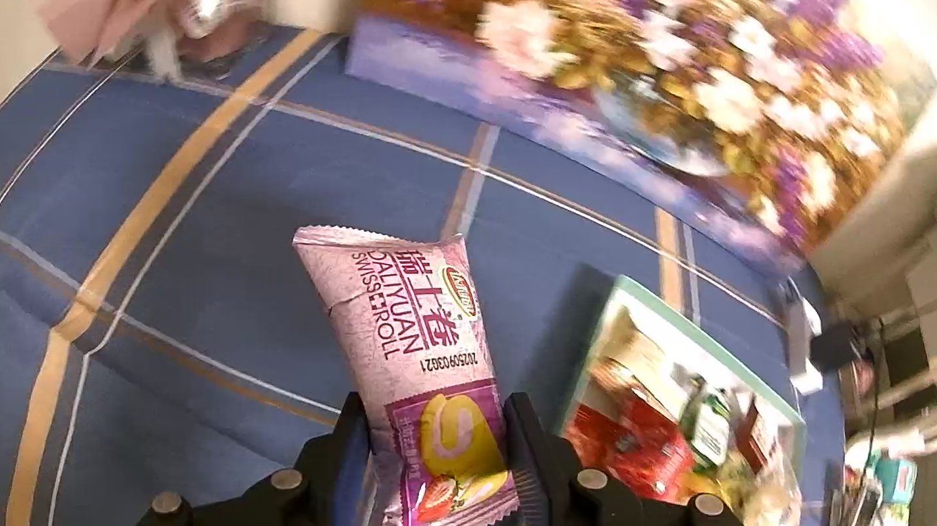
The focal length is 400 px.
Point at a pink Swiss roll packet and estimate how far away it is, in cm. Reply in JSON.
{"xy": [400, 301], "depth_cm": 10.7}
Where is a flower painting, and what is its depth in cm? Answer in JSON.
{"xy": [627, 10], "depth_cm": 24.4}
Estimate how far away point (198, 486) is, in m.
0.182
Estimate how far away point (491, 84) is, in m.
0.335
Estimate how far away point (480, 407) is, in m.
0.103
